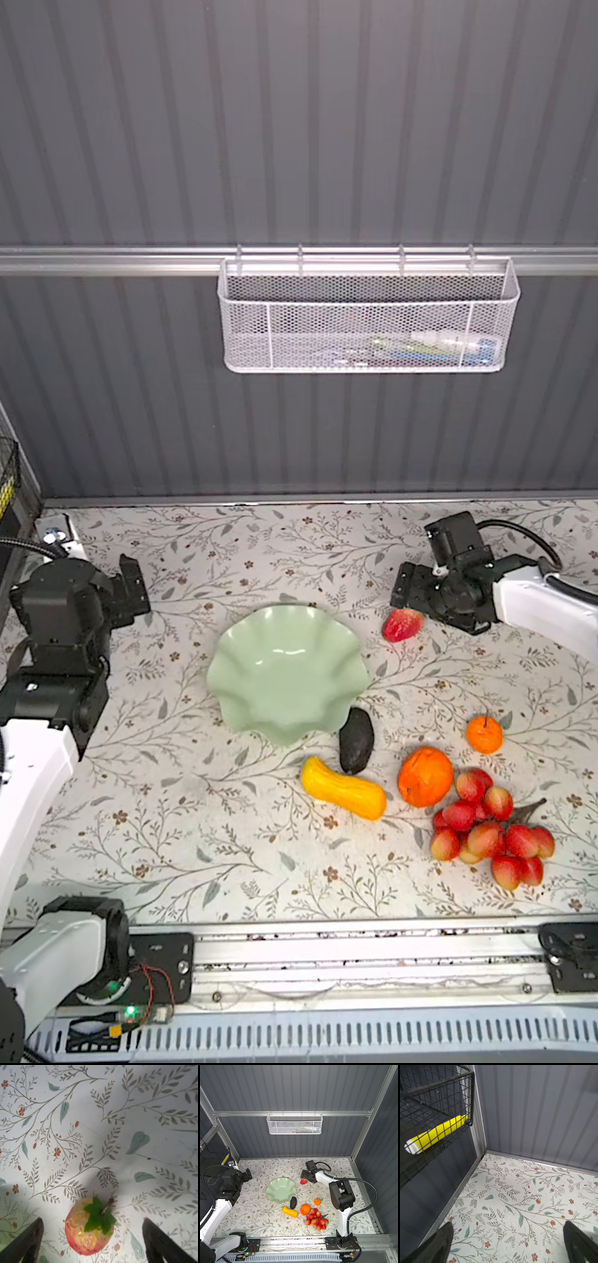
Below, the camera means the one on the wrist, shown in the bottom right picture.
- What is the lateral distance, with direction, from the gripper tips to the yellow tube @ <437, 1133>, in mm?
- Left by 88 millimeters
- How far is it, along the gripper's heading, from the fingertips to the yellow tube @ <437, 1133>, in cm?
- 8 centimeters
